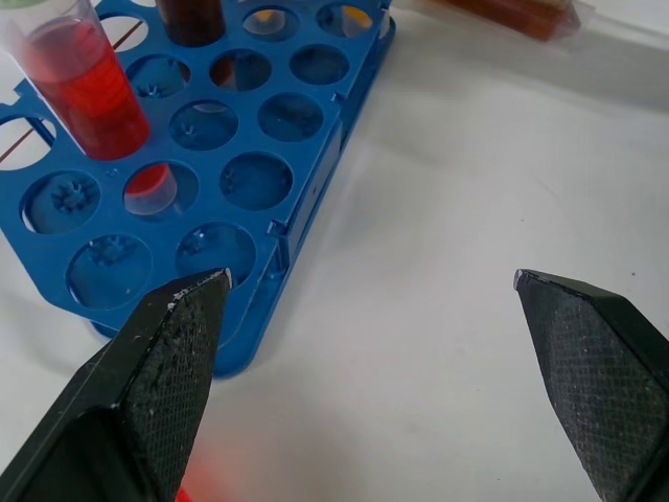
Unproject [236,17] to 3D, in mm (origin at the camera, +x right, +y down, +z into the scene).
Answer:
(-48, -115, 198)

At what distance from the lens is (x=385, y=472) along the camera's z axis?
6.44 inches

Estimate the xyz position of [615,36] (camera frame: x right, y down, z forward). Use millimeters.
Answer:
(198, -153, 287)

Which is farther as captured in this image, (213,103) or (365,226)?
(365,226)

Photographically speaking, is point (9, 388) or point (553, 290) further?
point (9, 388)

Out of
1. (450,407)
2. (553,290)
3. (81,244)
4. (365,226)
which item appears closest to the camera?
(553,290)

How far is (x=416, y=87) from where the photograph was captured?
25.8cm

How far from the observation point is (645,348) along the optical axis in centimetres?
6.3

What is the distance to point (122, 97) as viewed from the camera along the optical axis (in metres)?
0.14

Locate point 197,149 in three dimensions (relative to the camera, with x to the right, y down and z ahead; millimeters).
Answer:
(-59, -45, 177)

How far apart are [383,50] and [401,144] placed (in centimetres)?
7.3

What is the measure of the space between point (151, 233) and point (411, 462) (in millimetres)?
135

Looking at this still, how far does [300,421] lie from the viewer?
6.75 inches

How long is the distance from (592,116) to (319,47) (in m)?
0.18

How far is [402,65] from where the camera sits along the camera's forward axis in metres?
0.27

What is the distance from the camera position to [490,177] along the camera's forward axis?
0.23 meters

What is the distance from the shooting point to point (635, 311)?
0.07 metres

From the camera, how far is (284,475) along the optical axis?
16.2cm

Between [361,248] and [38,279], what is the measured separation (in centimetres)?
13.4

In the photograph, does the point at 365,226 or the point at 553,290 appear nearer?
the point at 553,290

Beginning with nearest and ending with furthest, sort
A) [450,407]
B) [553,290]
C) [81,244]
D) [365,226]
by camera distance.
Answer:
1. [553,290]
2. [81,244]
3. [450,407]
4. [365,226]

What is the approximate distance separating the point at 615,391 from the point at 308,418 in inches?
5.06

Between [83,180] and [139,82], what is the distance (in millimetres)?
57
